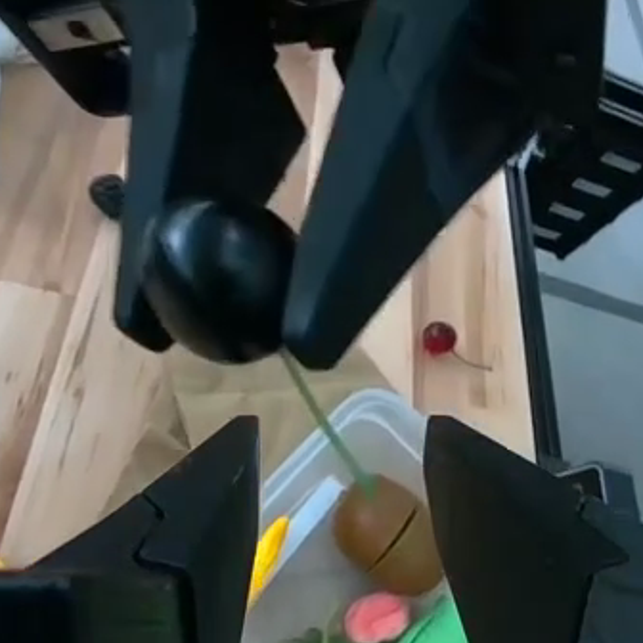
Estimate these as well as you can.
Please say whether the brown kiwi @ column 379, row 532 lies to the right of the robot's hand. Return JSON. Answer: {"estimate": true}
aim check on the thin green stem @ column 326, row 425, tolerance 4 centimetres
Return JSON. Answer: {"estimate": false}
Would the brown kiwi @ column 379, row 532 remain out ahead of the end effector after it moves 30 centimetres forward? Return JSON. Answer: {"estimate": false}
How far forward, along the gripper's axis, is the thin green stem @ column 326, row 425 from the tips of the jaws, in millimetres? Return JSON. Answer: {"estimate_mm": 173}
